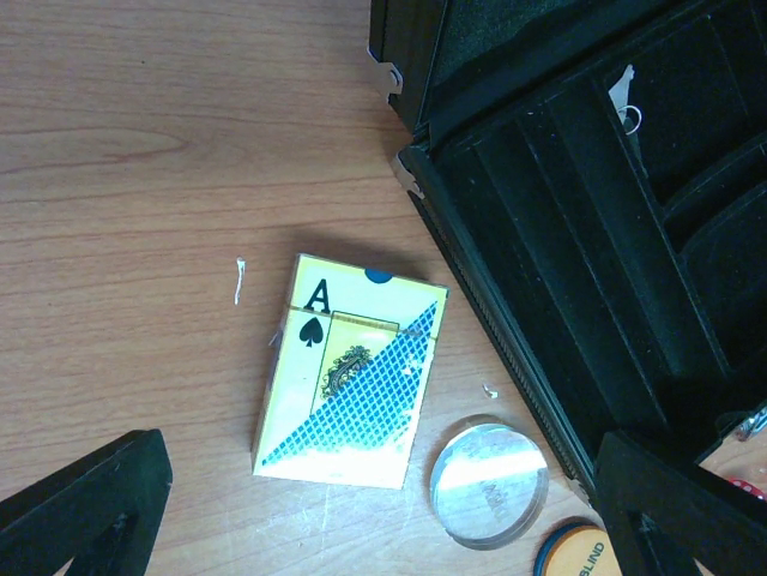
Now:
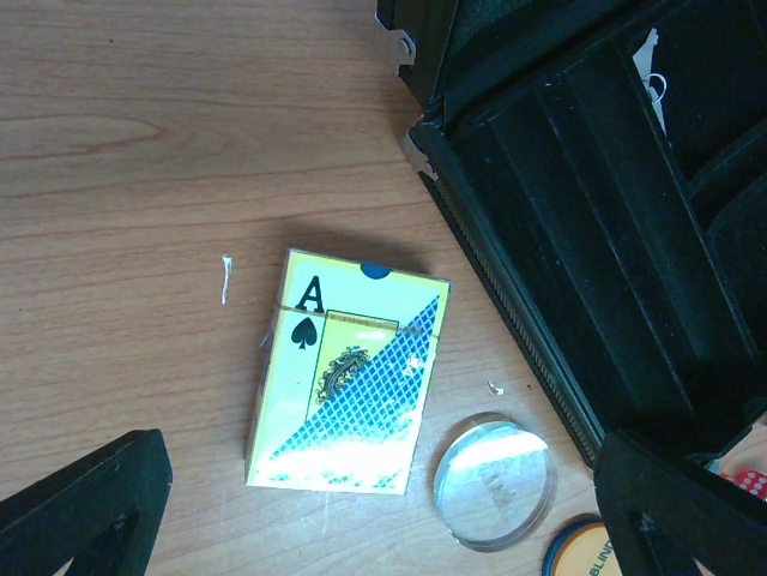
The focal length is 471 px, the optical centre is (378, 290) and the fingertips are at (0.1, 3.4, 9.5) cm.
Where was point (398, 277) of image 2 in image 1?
[400, 282]
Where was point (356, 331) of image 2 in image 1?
[359, 331]
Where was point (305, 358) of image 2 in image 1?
[311, 355]
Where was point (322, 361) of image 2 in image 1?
[328, 359]
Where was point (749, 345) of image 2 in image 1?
[721, 362]
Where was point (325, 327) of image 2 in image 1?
[331, 326]
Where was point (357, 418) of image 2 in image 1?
[359, 413]
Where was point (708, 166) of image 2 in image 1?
[682, 192]
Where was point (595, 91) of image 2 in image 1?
[577, 119]
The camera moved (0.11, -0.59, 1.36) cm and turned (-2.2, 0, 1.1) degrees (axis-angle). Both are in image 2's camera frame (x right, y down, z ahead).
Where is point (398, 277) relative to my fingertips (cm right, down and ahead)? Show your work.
Match in image 1: (400, 282)
Lens distortion: small
With the camera's turn undone = (400, 282) rotated by (2.2, 0, -1.1) degrees = (400, 263)
Parallax in y = 263 - 277 = -14 px
Pixels from centre = 263 - 290 = -27 px
Depth = (focal length * move down - pixels from centre * move ahead) / parallax = (471 * (-0.59) - (-27) * 1.36) / (-14) = (-277.89 - (-36.72)) / (-14) = -241.17 / (-14) = 17.2 cm
Right of the camera = (x - centre x) * depth / focal length = (398 - 378) * 17.2 / 471 = 0.7 cm
Down from the camera = (y - centre y) * depth / focal length = (277 - 290) * 17.2 / 471 = -0.5 cm
From the fingertips = (right, down, depth) - fingertips = (0.7, -0.5, 17.2) - (0.1, 3.4, 9.5) = (0.6, -3.9, 7.7) cm
Between the fingers? no
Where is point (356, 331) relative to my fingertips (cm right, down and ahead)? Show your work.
Match in image 1: (359, 331)
Lens distortion: small
With the camera's turn undone = (359, 331) rotated by (2.2, 0, -1.1) degrees = (360, 313)
Parallax in y = 313 - 331 = -18 px
Pixels from centre = 313 - 290 = 23 px
Depth = (focal length * move down - pixels from centre * move ahead) / parallax = (471 * (-0.59) - 23 * 1.36) / (-18) = (-277.89 - 31.28) / (-18) = -309.17 / (-18) = 17.2 cm
Right of the camera = (x - centre x) * depth / focal length = (356 - 378) * 17.2 / 471 = -0.8 cm
Down from the camera = (y - centre y) * depth / focal length = (331 - 290) * 17.2 / 471 = 1.5 cm
From the fingertips = (right, down, depth) - fingertips = (-0.8, 1.5, 17.2) - (0.1, 3.4, 9.5) = (-0.9, -1.9, 7.7) cm
Between the fingers? no
